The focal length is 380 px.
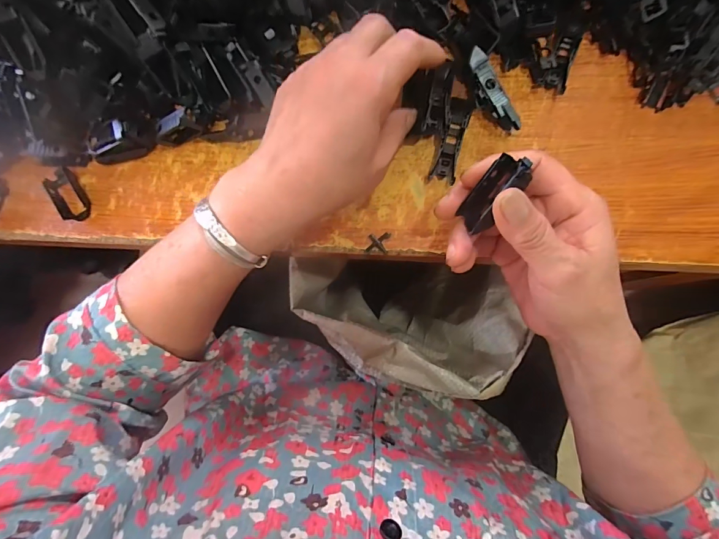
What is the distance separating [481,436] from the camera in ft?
1.273

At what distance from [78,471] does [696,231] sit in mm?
412

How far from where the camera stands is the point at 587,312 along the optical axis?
8.57 inches

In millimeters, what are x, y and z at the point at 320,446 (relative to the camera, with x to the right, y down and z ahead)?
(-28, 126, 270)

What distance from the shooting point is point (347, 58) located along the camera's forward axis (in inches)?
8.43

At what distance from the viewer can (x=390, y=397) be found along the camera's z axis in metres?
0.374

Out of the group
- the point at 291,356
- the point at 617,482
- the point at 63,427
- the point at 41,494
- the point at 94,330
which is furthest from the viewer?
the point at 291,356

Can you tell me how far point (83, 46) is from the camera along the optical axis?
0.283 metres

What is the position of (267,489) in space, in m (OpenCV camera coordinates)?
(-0.054, 0.128, 0.220)

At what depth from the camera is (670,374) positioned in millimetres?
630

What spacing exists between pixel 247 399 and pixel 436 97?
11.90 inches

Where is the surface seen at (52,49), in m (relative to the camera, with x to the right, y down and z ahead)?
(-0.227, -0.163, 0.280)

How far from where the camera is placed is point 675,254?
27.1 cm

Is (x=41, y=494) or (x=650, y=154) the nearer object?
(x=41, y=494)

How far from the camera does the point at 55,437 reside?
197 mm

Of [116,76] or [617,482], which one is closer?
[617,482]

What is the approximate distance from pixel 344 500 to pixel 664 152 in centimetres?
33.1

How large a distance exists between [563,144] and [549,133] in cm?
1.4

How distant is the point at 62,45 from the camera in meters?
0.281

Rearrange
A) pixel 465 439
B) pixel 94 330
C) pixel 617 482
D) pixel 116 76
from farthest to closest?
1. pixel 465 439
2. pixel 116 76
3. pixel 617 482
4. pixel 94 330

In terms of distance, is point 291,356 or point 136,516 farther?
point 291,356

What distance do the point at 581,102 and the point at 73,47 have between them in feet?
1.275

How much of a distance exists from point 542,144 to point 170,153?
11.96 inches
